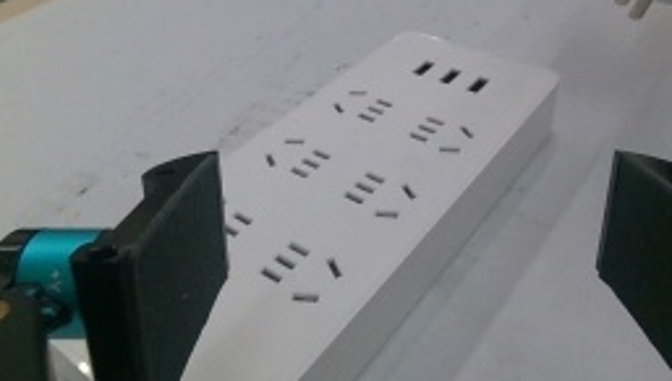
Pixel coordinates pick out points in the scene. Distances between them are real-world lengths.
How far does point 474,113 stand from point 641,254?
0.143m

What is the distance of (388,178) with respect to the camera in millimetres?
205

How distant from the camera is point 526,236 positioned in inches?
8.58

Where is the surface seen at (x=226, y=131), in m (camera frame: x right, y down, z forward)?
(-0.055, -0.030, 0.287)

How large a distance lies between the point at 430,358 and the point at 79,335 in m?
0.126

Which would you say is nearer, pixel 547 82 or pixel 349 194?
pixel 349 194

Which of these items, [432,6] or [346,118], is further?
[432,6]

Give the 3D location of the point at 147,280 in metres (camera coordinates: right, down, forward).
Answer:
(-0.025, 0.012, 0.077)

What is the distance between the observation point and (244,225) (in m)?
0.192

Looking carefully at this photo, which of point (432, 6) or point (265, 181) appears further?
point (432, 6)

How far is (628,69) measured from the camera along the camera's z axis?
30.3cm

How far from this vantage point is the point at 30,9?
1.521ft

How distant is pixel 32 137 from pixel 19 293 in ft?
0.850

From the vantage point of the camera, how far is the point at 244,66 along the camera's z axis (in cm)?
33.6

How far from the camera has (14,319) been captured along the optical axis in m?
0.066

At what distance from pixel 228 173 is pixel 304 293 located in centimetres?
6.6

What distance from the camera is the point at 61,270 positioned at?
0.264 ft

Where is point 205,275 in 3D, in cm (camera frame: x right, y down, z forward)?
(-2.2, 1.5, 9.9)

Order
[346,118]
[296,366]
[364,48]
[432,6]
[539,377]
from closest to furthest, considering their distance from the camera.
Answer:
1. [296,366]
2. [539,377]
3. [346,118]
4. [364,48]
5. [432,6]

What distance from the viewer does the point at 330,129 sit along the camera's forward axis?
0.230 metres

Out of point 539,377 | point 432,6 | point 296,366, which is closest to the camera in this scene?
point 296,366

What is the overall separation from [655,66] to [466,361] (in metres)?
0.220

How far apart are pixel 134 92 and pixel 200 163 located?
24.8 cm
